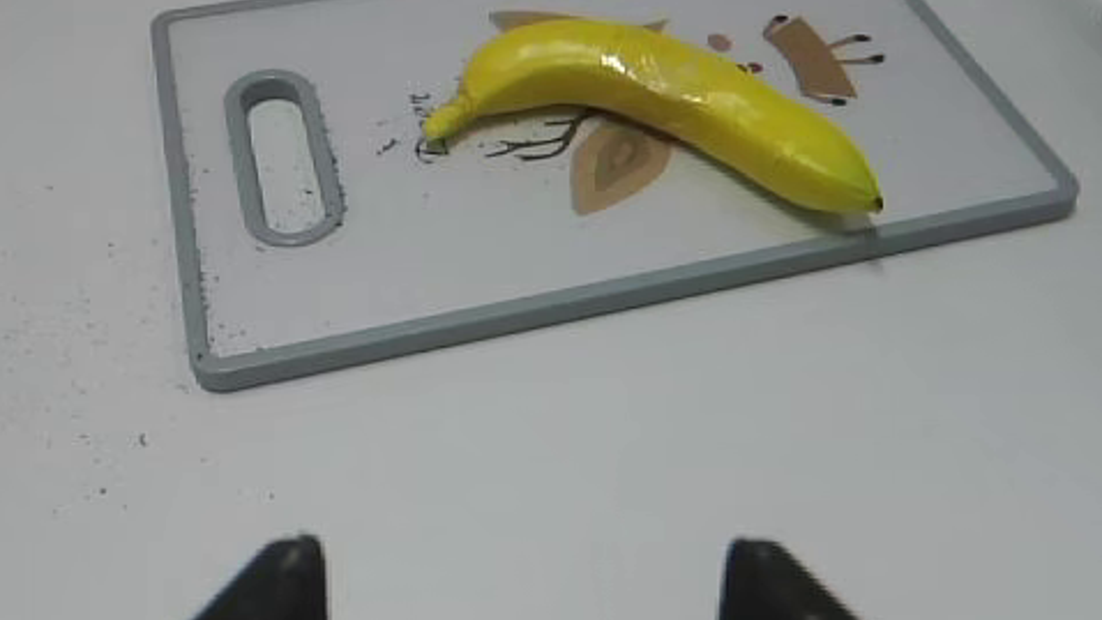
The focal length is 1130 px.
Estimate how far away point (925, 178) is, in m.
0.471
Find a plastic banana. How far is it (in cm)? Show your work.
Pixel: (651, 79)
Endpoints: (467, 71), (850, 140)
Apparent size = sqrt((850 - 467)^2 + (140 - 71)^2) = 389 px
Actual size ≈ 16.0 cm
Distance from the camera = focal length * actual size / apparent size = 1130 * 16.0 / 389 = 46.5 cm
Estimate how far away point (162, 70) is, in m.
0.533
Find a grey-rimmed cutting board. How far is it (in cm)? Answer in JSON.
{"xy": [457, 247], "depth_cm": 45.4}
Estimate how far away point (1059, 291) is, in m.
0.435
